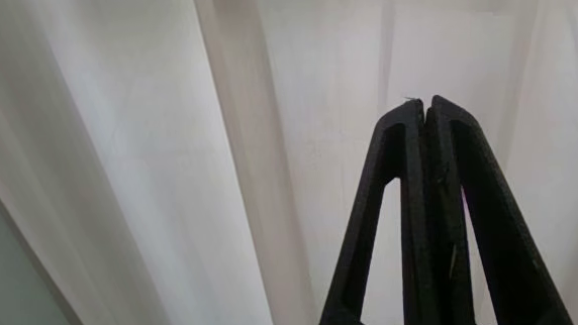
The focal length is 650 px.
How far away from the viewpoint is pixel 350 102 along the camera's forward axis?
1.938ft

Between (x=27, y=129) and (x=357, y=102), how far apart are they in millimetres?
292

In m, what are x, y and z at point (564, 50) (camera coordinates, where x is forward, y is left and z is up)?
(0.559, -0.250, 0.102)

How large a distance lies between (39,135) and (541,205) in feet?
1.672

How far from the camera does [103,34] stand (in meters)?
0.552

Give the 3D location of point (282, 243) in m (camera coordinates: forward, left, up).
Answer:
(0.698, 0.004, -0.086)

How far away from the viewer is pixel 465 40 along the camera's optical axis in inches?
21.91

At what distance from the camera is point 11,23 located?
1.776 feet

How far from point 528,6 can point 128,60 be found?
34.3cm

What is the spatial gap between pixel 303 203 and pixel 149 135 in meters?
0.165

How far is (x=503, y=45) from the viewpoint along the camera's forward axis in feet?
1.827

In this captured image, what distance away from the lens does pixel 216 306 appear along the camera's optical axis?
79.4 cm

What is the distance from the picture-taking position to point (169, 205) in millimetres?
685

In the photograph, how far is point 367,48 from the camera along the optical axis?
559mm

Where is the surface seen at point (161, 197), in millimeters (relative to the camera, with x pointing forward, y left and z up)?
(676, 126, -35)

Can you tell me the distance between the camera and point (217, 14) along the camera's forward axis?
53.0 centimetres
